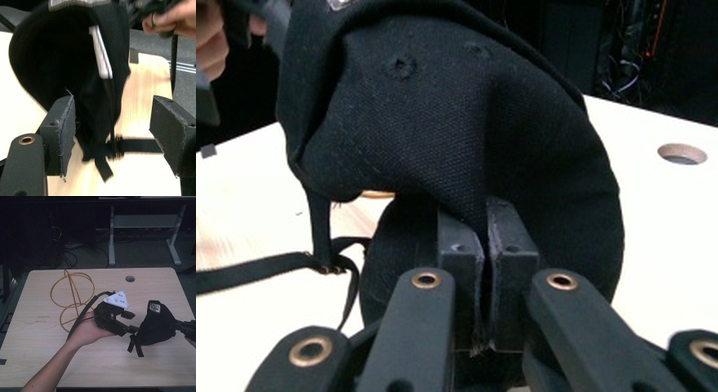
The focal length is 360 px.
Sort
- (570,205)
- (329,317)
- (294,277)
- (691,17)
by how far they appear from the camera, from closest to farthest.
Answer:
(570,205)
(329,317)
(294,277)
(691,17)

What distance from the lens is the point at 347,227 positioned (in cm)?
37.7

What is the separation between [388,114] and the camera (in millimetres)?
84

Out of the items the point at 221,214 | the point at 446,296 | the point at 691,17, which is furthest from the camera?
the point at 691,17

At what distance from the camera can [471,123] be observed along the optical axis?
0.271 ft

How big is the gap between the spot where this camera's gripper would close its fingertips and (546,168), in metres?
0.030

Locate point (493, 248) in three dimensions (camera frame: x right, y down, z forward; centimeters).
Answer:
(0.8, 1.2, 7.8)

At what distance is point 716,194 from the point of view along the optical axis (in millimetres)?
355

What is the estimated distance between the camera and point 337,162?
0.314 ft

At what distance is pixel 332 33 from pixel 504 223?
63 millimetres

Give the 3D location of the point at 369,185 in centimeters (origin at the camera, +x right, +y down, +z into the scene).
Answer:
(-2.3, -0.3, 9.4)

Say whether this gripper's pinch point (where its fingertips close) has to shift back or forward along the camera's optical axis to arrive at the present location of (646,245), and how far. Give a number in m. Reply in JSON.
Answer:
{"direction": "forward", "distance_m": 0.201}

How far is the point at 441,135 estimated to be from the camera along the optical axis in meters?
0.082

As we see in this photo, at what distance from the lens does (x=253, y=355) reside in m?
0.267

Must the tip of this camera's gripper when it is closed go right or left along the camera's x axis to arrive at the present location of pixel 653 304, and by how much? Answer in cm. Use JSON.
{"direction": "right", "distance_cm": 14.2}

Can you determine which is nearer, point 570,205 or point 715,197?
point 570,205

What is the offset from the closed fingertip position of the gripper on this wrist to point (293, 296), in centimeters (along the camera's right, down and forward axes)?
(-14.9, 8.4, 19.6)

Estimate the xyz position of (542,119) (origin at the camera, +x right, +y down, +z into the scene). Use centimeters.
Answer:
(2.3, -2.1, 9.9)

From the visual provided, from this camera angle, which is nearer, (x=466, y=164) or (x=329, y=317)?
(x=466, y=164)

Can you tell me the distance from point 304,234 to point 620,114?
1.445 feet

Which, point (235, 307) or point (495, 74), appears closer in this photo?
point (495, 74)

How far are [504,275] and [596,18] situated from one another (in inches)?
57.52

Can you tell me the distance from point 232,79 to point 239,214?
0.893 meters

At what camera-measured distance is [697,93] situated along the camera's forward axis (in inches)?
57.37

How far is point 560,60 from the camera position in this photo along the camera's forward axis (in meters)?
1.455

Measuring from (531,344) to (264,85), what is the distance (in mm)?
1328

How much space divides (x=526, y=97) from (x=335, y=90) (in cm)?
5.0
